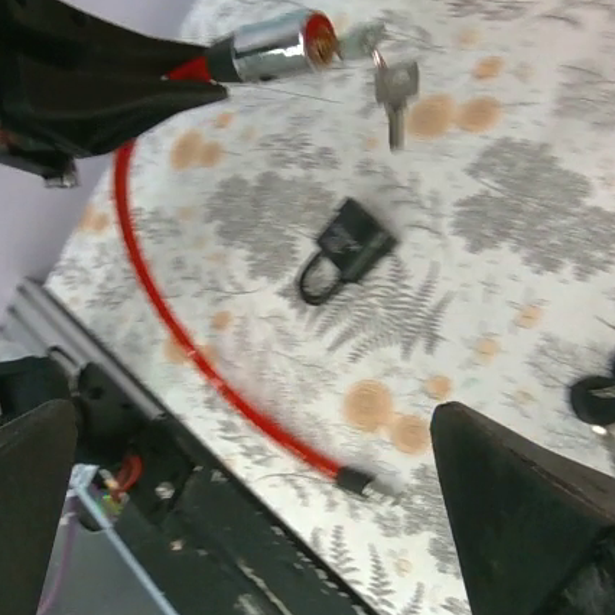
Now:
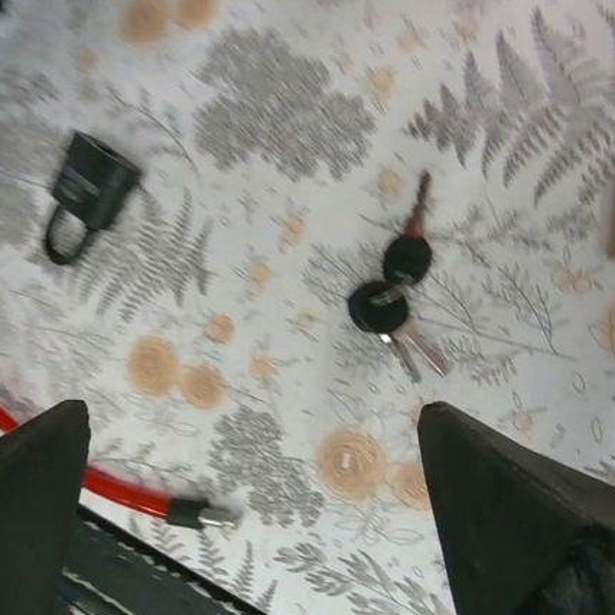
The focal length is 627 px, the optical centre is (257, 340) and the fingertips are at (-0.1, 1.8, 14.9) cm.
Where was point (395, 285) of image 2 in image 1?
out of view
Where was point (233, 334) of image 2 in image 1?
[449, 394]
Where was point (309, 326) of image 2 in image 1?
[524, 404]
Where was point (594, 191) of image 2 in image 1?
out of view
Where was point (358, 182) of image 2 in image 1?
[601, 287]
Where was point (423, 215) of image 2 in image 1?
out of view
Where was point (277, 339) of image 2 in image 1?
[490, 409]
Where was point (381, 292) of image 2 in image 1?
[604, 387]
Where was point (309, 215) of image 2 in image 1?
[546, 307]
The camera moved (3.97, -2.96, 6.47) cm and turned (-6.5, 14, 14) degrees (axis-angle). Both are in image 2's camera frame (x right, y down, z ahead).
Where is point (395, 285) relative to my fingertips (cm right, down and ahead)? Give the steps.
Same point in image 1: out of view, so can't triangulate
Depth ≈ 34.5 cm
Right of the camera = (x − centre x) × depth ÷ focal length = (395 − 257) × 34.5 ÷ 627 = 7.6 cm
Down from the camera = (y − centre y) × depth ÷ focal length = (285 − 340) × 34.5 ÷ 627 = -3.0 cm
From the fingertips = (right, down, depth) − fingertips = (7.6, -3.0, 34.5) − (-0.1, 1.8, 14.9) = (7.7, -4.8, 19.6) cm
Between the fingers? no
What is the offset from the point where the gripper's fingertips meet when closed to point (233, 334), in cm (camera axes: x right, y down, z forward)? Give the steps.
Same point in image 1: (449, 394)
Lens distortion: small
Corrected for the turn = (449, 394) rotated by (6.5, -14, -14) degrees = (290, 295)
Shift in x = 290 − 233 = 57 px
Pixels from centre = 290 − 257 = 33 px
Depth = (focal length × move right − pixels from centre × move ahead) ÷ shift = (627 × 3.97 − 33 × 6.47) ÷ 57 = (2489.19 − 213.51) ÷ 57 = 2275.68 ÷ 57 = 39.9 cm
Right of the camera = (x − centre x) × depth ÷ focal length = (233 − 257) × 39.9 ÷ 627 = -1.5 cm
Down from the camera = (y − centre y) × depth ÷ focal length = (334 − 340) × 39.9 ÷ 627 = -0.4 cm
From the fingertips = (right, down, depth) − fingertips = (-1.5, -0.4, 39.9) − (-0.1, 1.8, 14.9) = (-1.4, -2.2, 25.0) cm
Between the fingers? no
